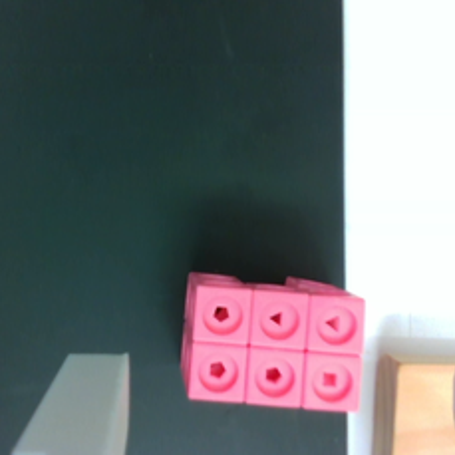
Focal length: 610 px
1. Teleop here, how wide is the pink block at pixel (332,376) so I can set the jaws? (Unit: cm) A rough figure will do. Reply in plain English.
Width-wise, the pink block at pixel (332,376) comes in at 2 cm.
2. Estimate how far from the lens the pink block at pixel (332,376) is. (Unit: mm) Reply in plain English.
The range from the camera to the pink block at pixel (332,376) is 211 mm.
